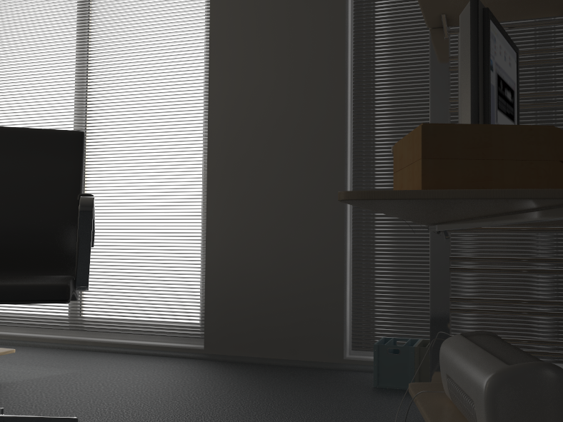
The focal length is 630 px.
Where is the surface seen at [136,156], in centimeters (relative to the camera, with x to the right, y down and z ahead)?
(-88, -33, 383)

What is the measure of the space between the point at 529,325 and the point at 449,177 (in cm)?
230

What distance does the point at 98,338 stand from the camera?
12.8ft

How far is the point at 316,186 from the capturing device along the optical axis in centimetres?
338

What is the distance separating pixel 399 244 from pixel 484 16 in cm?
173

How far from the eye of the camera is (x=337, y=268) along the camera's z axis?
10.9 feet

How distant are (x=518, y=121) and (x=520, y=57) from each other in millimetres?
1270

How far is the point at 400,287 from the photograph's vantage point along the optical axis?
328 cm

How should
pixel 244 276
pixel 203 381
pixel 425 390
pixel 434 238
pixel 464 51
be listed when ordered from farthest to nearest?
pixel 244 276
pixel 203 381
pixel 434 238
pixel 464 51
pixel 425 390

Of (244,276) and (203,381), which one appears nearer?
(203,381)

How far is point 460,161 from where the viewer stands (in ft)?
3.43

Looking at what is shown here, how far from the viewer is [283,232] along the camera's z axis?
3.43 m

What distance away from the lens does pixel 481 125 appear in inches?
41.5

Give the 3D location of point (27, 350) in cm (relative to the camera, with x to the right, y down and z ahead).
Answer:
(-151, 83, 378)

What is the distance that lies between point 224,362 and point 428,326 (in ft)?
3.62

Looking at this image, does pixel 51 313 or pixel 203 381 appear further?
pixel 51 313

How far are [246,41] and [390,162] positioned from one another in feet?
3.50

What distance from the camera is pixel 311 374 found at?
3140mm

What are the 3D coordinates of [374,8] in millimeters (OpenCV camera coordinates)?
(497, -1087, 3398)

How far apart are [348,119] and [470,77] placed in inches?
68.9

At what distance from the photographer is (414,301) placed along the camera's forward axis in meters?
3.25

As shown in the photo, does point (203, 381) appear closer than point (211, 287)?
Yes

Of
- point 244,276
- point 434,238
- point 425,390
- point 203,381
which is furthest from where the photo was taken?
point 244,276
